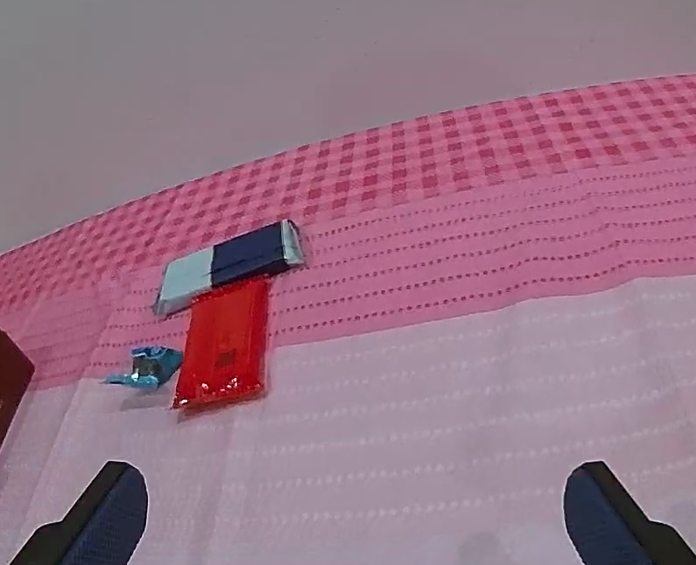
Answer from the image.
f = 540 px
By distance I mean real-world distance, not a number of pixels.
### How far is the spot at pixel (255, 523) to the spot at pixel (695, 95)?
Roughly 0.516 meters

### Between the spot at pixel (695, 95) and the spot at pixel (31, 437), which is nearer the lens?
The spot at pixel (31, 437)

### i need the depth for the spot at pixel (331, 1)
Roughly 0.467 meters

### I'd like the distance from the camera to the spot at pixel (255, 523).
Roughly 0.243 meters

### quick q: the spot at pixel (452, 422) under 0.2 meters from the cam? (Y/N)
N

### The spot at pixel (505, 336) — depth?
Roughly 0.284 meters

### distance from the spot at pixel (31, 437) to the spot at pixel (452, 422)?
Roughly 0.312 meters

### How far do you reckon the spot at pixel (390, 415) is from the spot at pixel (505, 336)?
Roughly 0.076 meters

